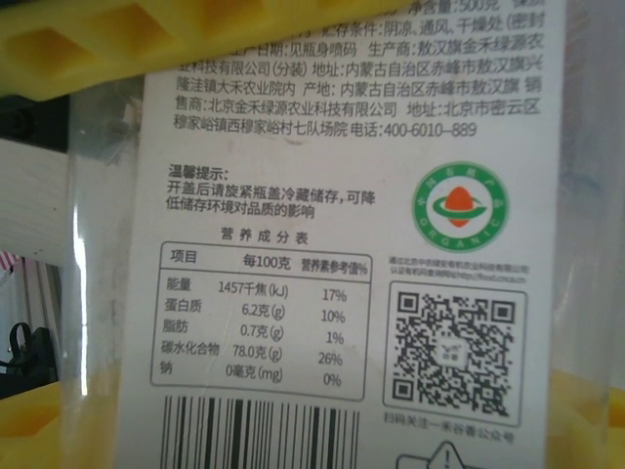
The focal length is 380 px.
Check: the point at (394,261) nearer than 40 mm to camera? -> No.
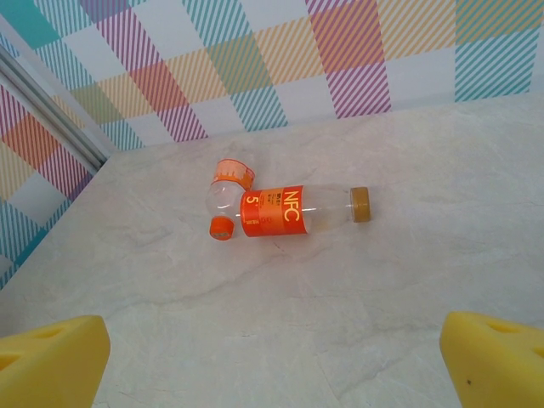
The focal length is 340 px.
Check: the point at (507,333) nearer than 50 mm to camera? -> No.
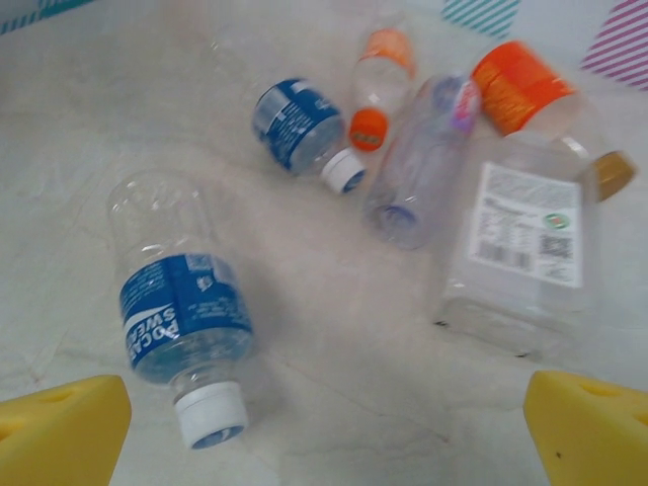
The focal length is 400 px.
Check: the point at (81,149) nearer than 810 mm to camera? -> Yes.
